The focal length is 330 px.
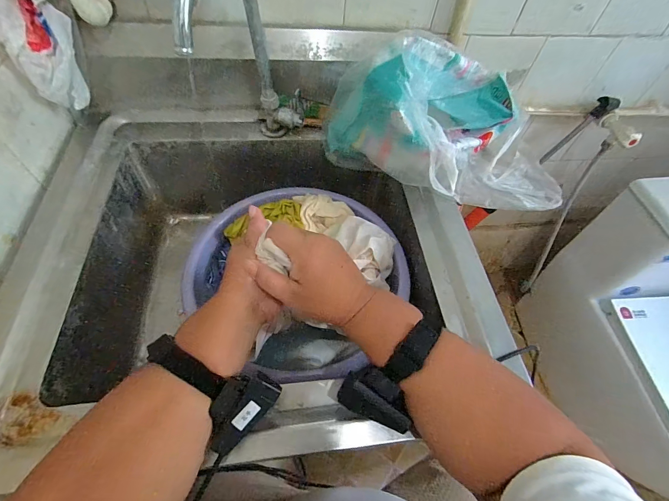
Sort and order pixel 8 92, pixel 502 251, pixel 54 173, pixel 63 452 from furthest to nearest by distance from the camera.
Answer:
pixel 502 251 > pixel 54 173 > pixel 8 92 > pixel 63 452

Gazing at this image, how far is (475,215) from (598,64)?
0.385 m

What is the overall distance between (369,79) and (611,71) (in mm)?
566

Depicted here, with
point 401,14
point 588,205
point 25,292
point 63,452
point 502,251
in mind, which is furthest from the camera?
point 502,251

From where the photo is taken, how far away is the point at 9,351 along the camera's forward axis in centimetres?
34.6

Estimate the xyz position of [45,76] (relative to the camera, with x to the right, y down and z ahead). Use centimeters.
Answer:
(-37.7, -22.7, 43.4)

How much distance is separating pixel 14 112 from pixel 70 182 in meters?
0.101

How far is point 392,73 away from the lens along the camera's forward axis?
0.387 meters

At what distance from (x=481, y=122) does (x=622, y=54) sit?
396 mm

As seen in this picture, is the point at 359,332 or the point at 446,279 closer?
the point at 359,332

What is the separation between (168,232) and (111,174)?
0.184m

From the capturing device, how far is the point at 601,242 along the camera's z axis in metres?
0.776

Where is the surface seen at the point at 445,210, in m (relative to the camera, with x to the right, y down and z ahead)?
(0.163, -0.058, 0.486)

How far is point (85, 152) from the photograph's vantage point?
50.4 centimetres

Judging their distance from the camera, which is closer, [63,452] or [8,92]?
[63,452]

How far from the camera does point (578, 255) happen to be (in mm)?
845

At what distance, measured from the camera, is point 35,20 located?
417 mm

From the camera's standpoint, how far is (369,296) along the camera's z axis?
1.065ft

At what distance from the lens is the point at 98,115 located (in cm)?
54.0

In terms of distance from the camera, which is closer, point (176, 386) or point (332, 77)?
point (176, 386)

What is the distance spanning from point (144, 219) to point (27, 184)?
16.7 centimetres

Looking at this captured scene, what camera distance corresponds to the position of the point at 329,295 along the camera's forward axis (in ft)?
1.027

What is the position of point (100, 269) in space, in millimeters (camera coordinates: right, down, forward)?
(-309, 25, 438)
